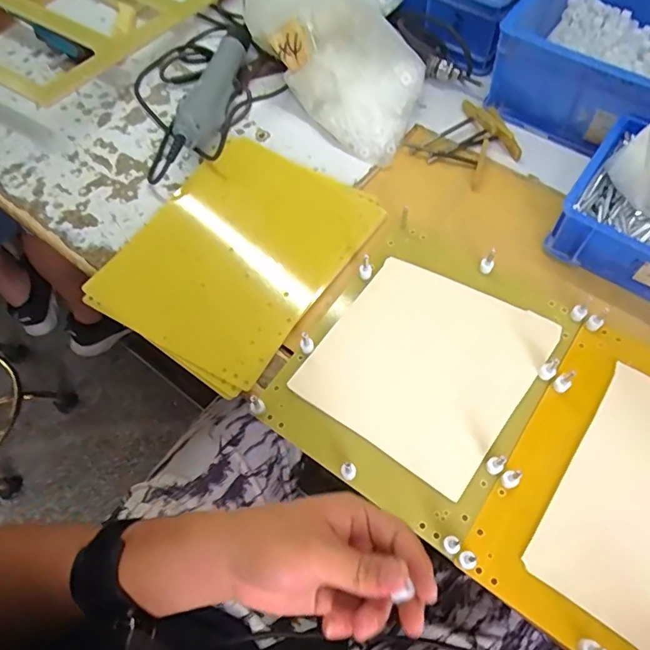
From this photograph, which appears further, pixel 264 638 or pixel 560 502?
pixel 264 638

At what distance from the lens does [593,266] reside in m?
0.449

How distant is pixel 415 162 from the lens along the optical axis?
0.541 m

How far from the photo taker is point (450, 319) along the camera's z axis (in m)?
0.455

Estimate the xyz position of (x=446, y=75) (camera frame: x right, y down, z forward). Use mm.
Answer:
(142, -293, 577)

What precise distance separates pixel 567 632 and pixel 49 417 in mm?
1215

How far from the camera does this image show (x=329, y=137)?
564 mm

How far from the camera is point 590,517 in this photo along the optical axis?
366 millimetres

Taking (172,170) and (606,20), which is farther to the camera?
(606,20)

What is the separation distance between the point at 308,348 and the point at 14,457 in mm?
1036

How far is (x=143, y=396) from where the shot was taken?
1.226 m

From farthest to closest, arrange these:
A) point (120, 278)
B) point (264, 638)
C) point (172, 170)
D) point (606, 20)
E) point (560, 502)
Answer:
point (606, 20) > point (172, 170) > point (120, 278) > point (264, 638) > point (560, 502)

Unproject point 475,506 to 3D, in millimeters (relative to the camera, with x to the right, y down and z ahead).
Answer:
(115, 139, 377)

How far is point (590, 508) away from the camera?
369 mm

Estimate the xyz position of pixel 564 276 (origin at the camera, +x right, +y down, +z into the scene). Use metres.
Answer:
(0.227, -0.046, 0.467)

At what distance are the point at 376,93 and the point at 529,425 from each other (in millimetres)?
367

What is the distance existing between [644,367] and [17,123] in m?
0.720

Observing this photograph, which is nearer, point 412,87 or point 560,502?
point 560,502

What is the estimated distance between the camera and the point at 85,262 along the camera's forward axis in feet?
1.609

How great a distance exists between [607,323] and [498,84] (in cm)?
29.0

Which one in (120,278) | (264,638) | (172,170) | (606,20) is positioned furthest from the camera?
(606,20)

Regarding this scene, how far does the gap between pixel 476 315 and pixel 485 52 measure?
33.2 centimetres

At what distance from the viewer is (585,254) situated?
0.446m
